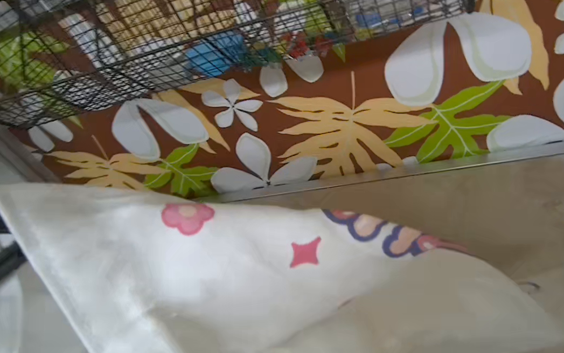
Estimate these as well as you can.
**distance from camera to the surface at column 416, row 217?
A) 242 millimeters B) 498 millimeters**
B

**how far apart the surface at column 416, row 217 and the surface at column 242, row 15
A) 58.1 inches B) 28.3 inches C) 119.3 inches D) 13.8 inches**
D

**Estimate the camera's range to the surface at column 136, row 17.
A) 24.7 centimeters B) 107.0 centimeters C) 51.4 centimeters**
C

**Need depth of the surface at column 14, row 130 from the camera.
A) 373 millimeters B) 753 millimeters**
B

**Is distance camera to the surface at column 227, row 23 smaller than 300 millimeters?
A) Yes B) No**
B

